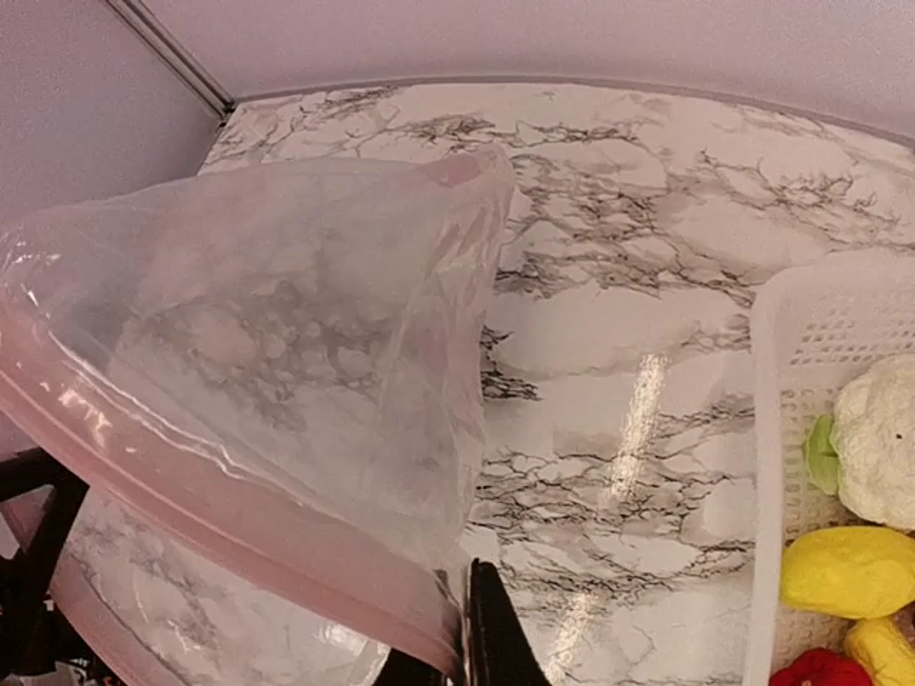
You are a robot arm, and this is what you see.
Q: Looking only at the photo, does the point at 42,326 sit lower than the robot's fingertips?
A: No.
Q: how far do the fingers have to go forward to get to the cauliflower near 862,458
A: It's 99 millimeters.
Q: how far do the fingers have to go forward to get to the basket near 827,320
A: It's 157 millimeters.
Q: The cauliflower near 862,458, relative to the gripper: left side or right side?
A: Right.
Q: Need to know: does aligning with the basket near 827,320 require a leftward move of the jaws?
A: No.
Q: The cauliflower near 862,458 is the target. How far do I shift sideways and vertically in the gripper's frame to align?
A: Shift 248 millimeters to the right and 70 millimeters down.
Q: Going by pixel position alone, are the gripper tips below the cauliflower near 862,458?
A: Yes.
